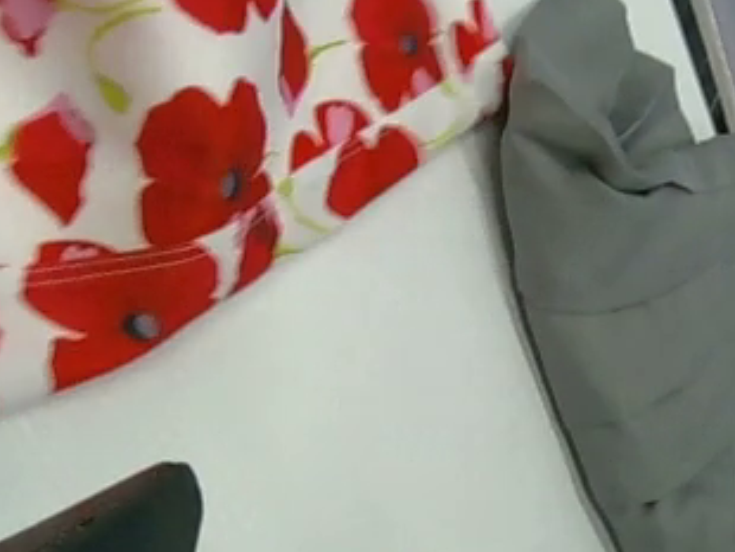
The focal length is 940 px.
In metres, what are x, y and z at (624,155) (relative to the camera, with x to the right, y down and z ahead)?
(0.124, -0.058, 0.445)

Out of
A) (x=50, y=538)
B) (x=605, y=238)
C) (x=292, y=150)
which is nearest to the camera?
(x=50, y=538)

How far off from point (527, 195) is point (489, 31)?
75mm

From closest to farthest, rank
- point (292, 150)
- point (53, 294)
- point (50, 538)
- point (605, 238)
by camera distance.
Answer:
point (50, 538) → point (53, 294) → point (292, 150) → point (605, 238)

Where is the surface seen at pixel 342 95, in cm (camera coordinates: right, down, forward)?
(-0.8, -6.5, 35.4)

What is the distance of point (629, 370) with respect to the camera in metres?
0.421

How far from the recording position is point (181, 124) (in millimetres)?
291

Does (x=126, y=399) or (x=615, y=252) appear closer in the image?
(x=126, y=399)

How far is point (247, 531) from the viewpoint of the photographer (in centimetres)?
31.9

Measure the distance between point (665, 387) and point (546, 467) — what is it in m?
0.069

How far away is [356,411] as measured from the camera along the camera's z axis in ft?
1.174

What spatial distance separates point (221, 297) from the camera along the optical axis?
0.317 metres

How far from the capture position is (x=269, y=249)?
1.085 feet

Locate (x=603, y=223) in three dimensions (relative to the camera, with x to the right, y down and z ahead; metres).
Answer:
(0.102, -0.023, 0.398)

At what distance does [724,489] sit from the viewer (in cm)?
45.6

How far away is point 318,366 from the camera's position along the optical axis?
35.1 centimetres

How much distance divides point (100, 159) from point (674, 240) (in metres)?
0.264

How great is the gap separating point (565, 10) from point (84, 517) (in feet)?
1.322

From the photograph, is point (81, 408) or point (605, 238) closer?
point (81, 408)

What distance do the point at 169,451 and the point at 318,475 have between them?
6.0 cm

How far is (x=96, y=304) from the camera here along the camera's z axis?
0.287m

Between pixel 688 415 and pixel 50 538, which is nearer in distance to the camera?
pixel 50 538

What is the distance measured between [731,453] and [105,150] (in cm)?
34.1
